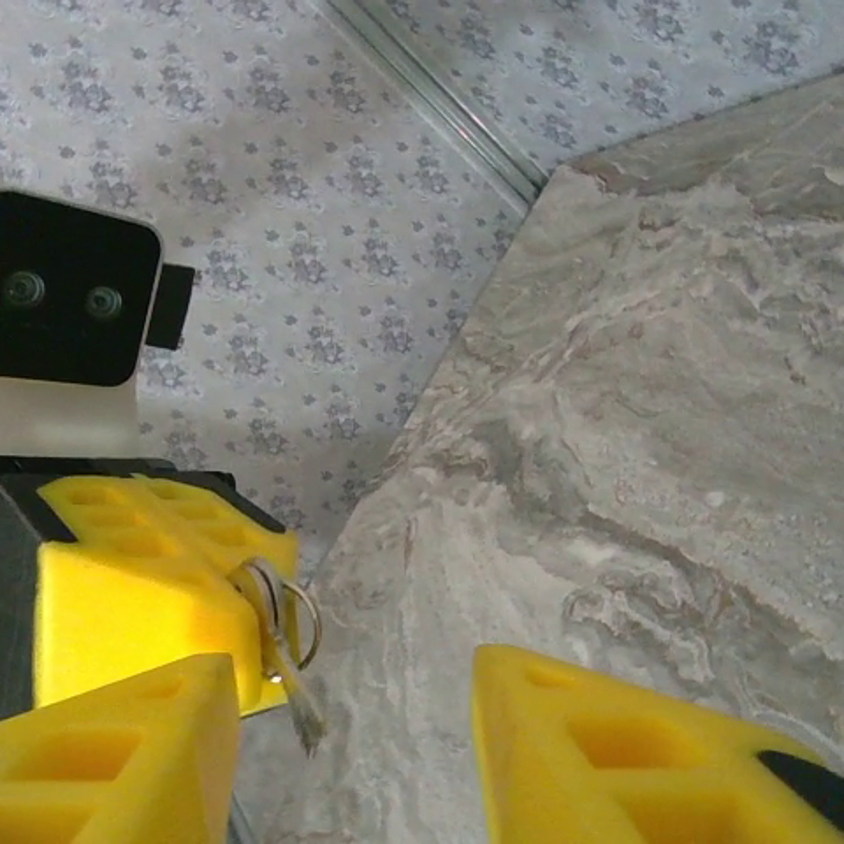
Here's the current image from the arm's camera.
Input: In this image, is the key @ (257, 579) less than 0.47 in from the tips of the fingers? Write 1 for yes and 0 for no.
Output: 0
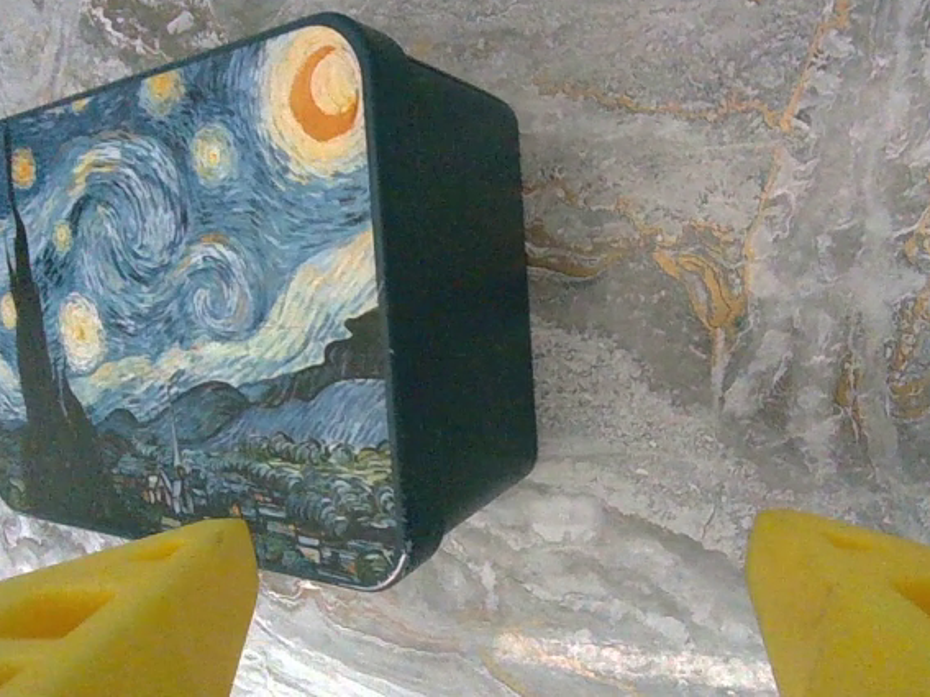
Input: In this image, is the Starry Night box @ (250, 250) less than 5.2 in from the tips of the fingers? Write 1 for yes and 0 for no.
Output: 1
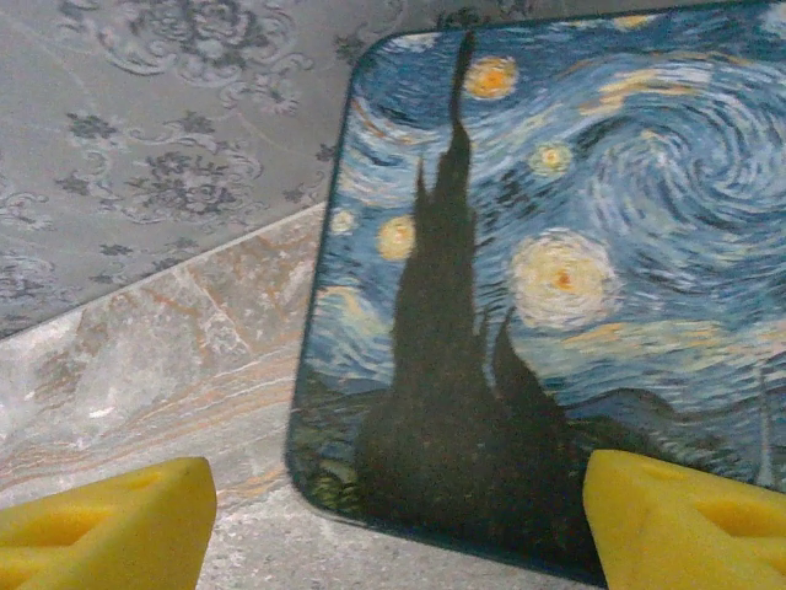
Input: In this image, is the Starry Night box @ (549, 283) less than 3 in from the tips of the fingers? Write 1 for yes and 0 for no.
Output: 1
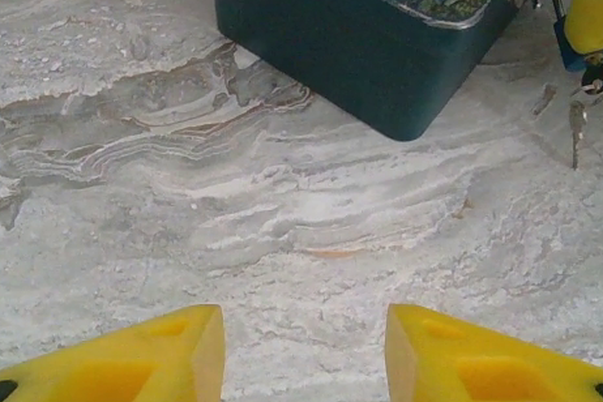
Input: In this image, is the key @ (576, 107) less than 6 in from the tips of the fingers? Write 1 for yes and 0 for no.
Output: 0
